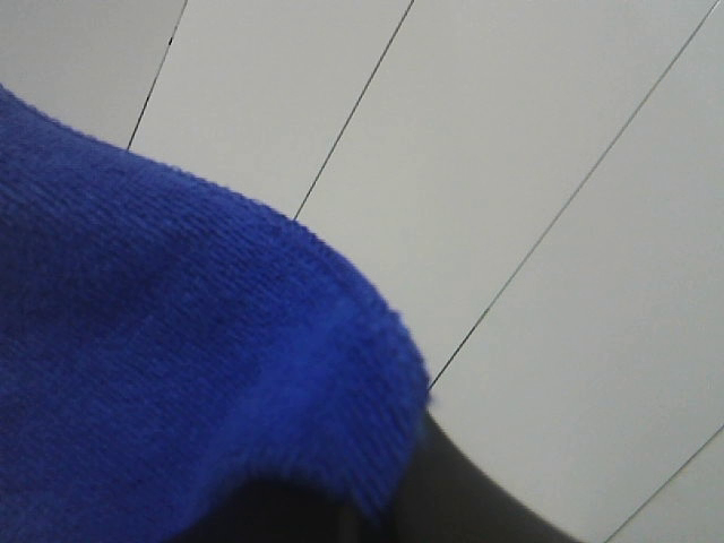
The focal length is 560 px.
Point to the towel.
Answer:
[171, 362]

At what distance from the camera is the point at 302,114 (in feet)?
3.08

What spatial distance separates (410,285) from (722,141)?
465 millimetres

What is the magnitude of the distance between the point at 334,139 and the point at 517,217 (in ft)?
1.04

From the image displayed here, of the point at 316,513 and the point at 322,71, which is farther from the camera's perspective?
the point at 322,71

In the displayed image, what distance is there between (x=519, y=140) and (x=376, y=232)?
266mm

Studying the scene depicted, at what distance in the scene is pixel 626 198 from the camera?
2.496 feet

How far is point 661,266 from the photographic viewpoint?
2.490 ft

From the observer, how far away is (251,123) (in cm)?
98.1

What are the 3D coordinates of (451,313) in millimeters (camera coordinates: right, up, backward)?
(143, -98, -898)

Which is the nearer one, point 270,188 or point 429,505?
point 429,505

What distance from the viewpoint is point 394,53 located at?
2.792 ft

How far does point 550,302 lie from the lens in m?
0.83

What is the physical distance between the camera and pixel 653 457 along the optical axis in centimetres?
81.3

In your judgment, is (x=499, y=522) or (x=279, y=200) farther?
(x=279, y=200)

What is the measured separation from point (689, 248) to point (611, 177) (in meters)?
0.13

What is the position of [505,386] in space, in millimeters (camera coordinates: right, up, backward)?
(222, -209, -883)

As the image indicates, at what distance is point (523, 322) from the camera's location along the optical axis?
851 mm
